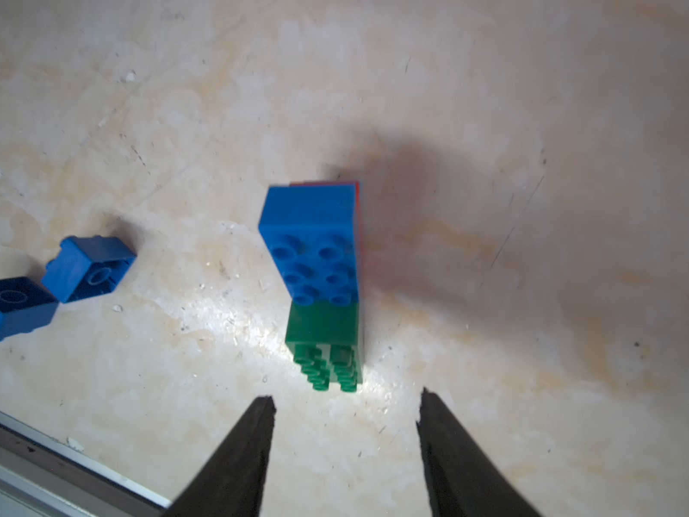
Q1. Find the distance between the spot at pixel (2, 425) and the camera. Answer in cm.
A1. 22.2 cm

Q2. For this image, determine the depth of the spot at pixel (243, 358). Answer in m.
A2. 0.193 m

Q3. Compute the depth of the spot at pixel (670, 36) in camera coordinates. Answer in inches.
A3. 6.1 in

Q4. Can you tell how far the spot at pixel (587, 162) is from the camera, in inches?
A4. 6.4 in

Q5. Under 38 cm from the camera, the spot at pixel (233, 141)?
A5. yep

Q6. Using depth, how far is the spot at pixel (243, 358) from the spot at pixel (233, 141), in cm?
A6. 13.2 cm

